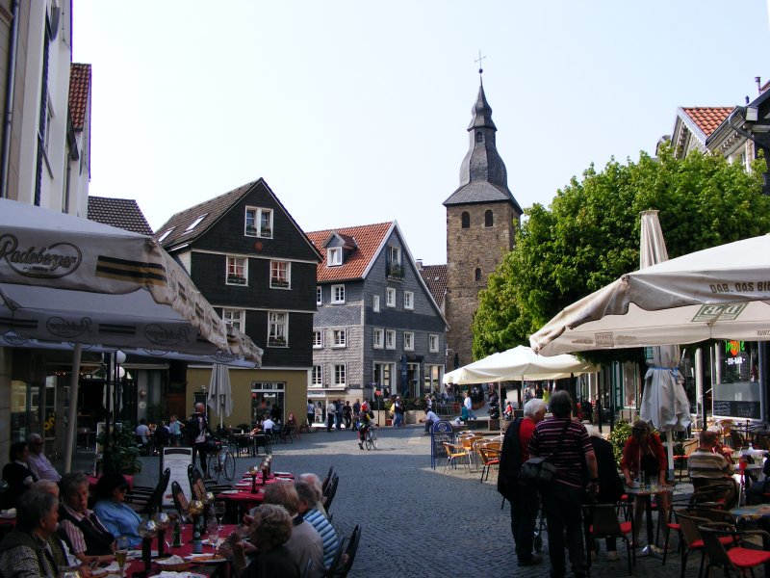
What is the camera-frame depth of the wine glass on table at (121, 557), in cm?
619.1
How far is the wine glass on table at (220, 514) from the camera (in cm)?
1092.2
